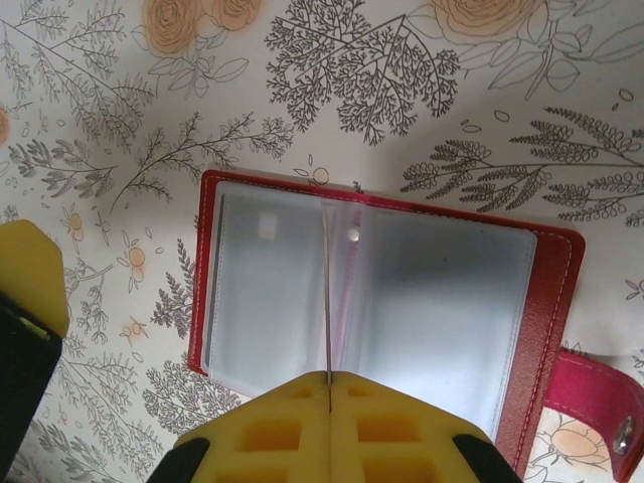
> Camera-wise, the snap near 623,435 or the thin credit card near 327,302, which is closer?
snap
> How much distance separates the camera from the spot at pixel 291,174 in m? Digits only.
0.173
> Need the closer of the spot at pixel 77,297 and the spot at pixel 400,369 to the camera.
spot at pixel 400,369
> Next, the distance between the spot at pixel 400,369 and the snap near 623,435. In m, please. Digits only.
0.073
> I'd like to know the distance between the thin credit card near 327,302 and the spot at pixel 291,174. In m, please. Digits only.
0.058
> Depth reading at the spot at pixel 357,429 in m? Digits only.
0.068
> Could you check which is nearer to the camera, the spot at pixel 569,434 or the spot at pixel 105,191?
spot at pixel 569,434
